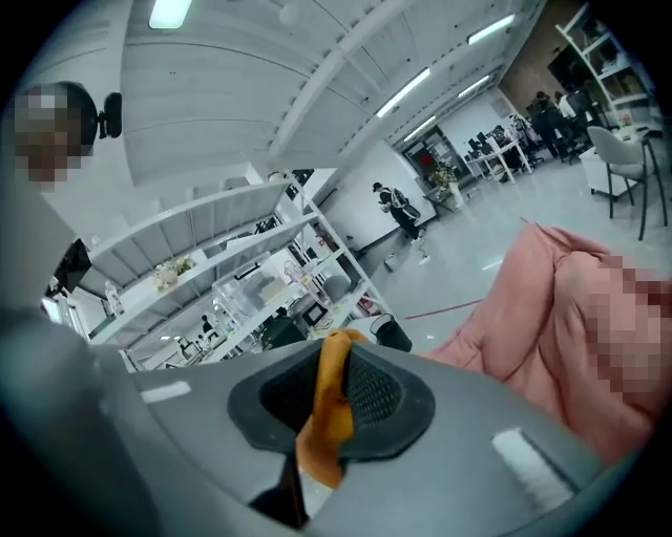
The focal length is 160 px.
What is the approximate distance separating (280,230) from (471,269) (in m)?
1.965

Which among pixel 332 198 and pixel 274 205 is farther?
pixel 332 198

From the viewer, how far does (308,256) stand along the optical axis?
1.834 meters

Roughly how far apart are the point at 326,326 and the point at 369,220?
443.6 centimetres

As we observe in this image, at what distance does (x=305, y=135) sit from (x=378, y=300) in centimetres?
281.0

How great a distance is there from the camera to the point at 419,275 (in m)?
2.185

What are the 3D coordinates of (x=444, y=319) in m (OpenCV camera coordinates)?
(0.951, 0.502, 1.201)

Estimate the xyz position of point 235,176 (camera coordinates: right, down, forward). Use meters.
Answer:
(-1.356, -1.154, 1.758)

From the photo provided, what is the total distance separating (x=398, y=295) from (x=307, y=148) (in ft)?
9.920

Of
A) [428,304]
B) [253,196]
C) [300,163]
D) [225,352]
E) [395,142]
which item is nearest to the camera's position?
[225,352]

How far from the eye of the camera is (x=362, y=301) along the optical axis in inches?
73.19

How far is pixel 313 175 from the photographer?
4.104 meters

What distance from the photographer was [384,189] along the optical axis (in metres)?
3.255

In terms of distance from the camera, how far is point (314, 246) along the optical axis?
5.377 ft

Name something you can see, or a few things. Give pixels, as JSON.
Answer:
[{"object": "orange cloth", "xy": [331, 387]}, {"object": "pink seat", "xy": [547, 305]}]

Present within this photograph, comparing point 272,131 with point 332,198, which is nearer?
point 272,131

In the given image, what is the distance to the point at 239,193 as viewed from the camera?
1.038m

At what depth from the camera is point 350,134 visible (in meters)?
2.964
